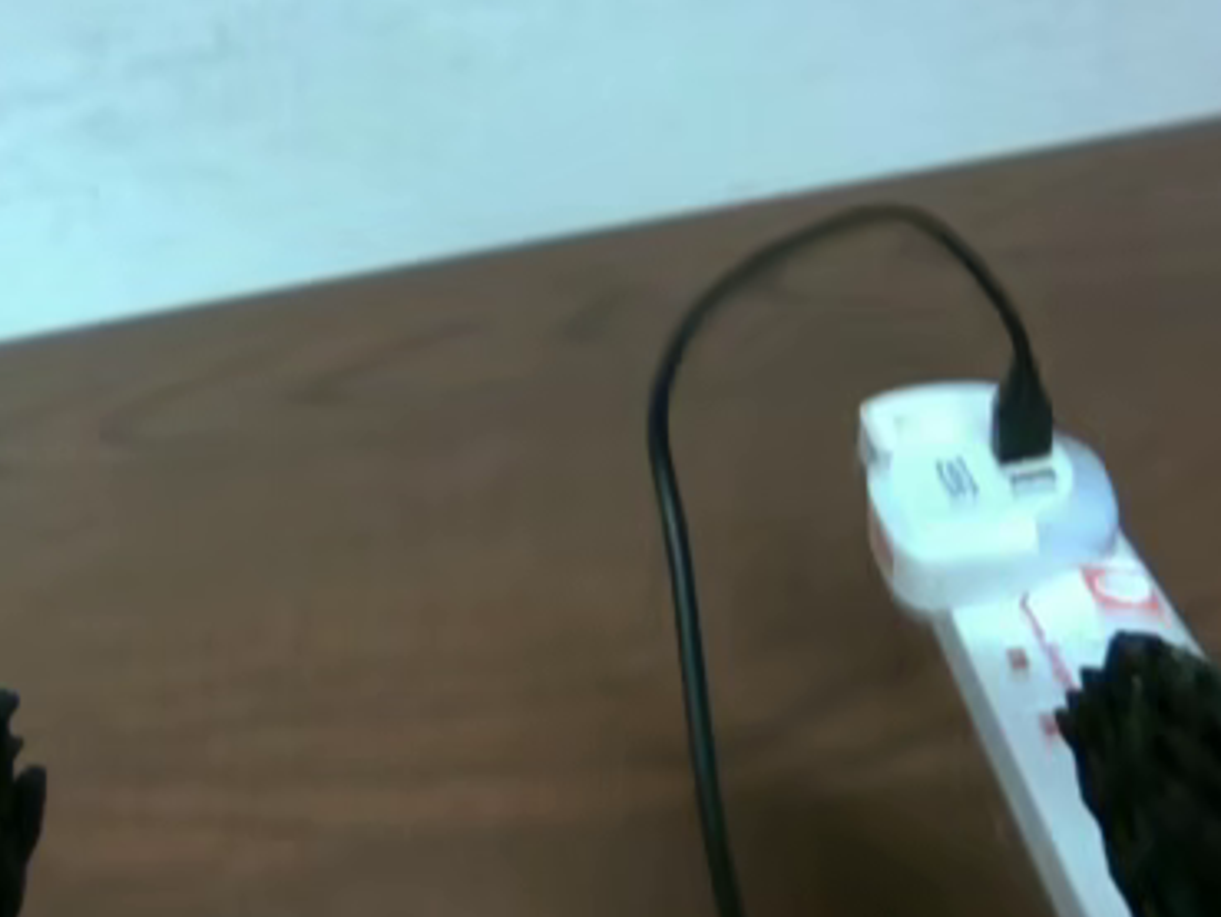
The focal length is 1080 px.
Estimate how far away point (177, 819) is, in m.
0.356
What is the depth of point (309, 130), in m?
0.570
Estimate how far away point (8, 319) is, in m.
0.637
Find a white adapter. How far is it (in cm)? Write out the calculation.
Pixel: (1010, 564)
Opposite edges: (966, 703), (1167, 602)
Size in the image = sqrt((1167 - 966)**2 + (703 - 602)**2) = 225 px
Real size ~ 6.8 cm
Distance from the camera = focal length * real size / size in the image = 1080 * 6.8 / 225 = 32.6 cm
